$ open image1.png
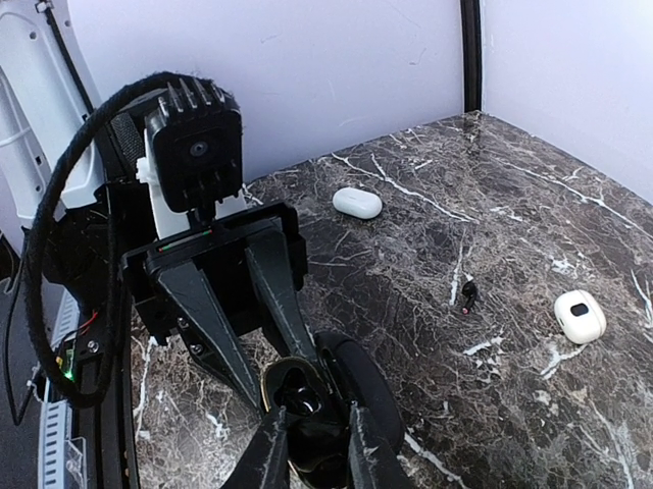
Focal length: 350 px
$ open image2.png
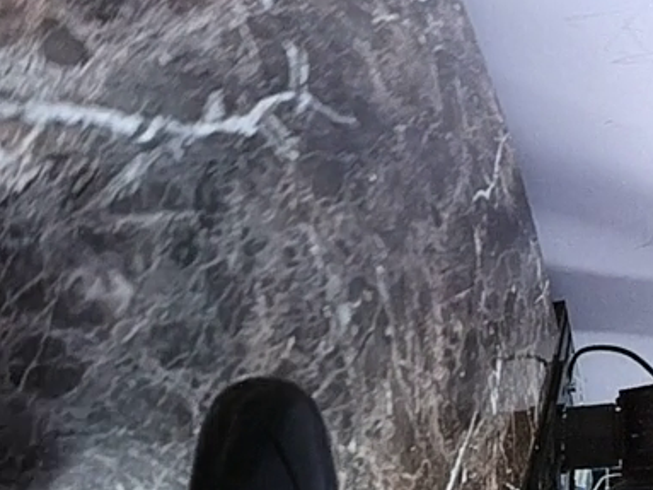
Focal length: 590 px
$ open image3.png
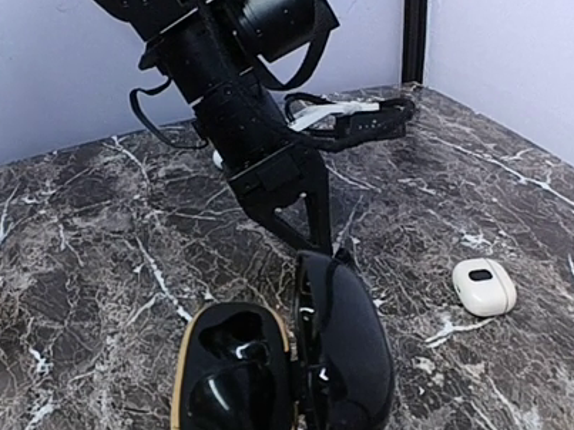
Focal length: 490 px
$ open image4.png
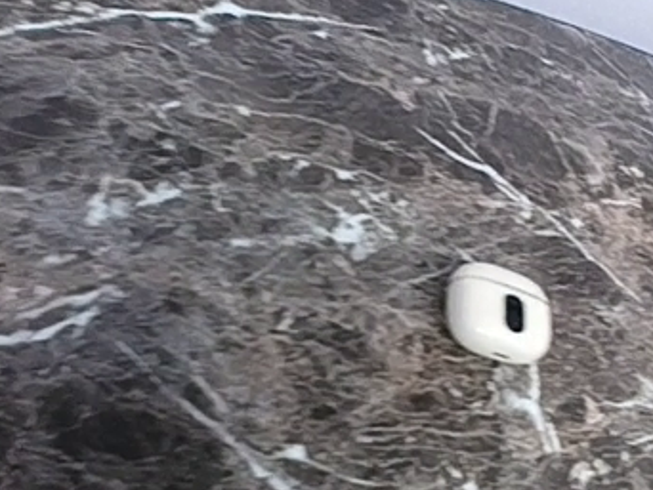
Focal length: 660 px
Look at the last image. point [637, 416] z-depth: 31.6 centimeters
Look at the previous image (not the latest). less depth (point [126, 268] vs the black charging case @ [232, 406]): the black charging case @ [232, 406]
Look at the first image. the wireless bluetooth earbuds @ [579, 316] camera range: 24.1 centimeters
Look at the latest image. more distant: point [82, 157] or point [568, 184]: point [568, 184]
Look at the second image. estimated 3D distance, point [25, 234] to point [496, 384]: 35.0 centimeters
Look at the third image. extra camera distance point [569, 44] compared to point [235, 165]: 19.8 centimeters
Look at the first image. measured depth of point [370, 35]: 54.2 centimeters
